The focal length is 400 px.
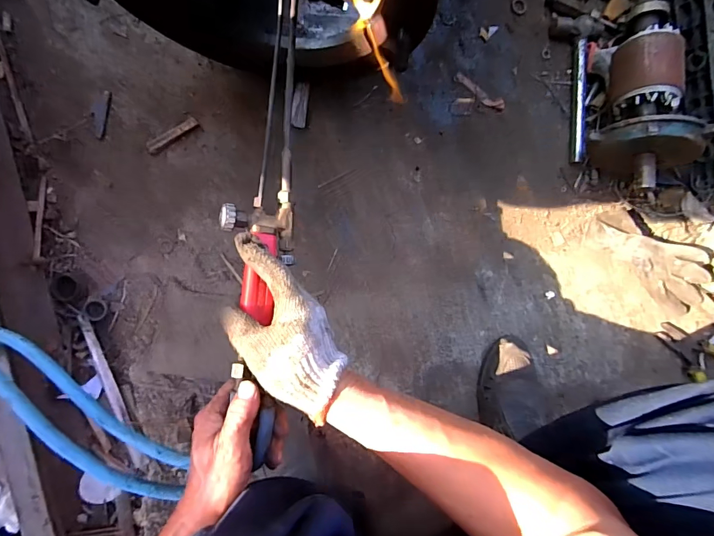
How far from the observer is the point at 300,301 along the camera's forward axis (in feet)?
1.195

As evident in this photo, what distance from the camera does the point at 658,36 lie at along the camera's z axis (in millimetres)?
634

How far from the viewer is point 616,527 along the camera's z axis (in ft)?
0.973

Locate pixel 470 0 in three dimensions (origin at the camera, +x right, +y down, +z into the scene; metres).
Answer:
(0.201, -0.472, 0.704)

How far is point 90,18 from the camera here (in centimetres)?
60.5

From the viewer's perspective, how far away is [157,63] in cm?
62.3

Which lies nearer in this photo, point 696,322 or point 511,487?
point 511,487

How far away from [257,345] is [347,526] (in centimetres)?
16.9

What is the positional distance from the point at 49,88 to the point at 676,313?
3.594 feet

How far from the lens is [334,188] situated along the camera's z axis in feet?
2.177

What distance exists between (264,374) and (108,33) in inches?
23.82

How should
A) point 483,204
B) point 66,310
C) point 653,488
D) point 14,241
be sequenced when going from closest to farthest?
point 653,488 < point 14,241 < point 66,310 < point 483,204

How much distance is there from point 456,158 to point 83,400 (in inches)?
25.07

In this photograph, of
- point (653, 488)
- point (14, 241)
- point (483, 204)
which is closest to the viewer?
point (653, 488)

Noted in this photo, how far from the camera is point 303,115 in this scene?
2.140 feet

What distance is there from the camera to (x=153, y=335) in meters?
0.617

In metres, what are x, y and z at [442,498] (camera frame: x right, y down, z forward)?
(0.074, 0.200, 0.357)

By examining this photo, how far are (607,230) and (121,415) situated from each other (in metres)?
0.833

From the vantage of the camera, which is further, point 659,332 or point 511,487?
point 659,332

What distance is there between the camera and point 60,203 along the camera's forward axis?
0.611 m

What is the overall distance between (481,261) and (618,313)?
0.860 ft

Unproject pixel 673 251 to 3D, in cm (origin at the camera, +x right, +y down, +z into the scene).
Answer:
(53.1, -2.8, 68.2)

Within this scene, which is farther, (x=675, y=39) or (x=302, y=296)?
(x=675, y=39)
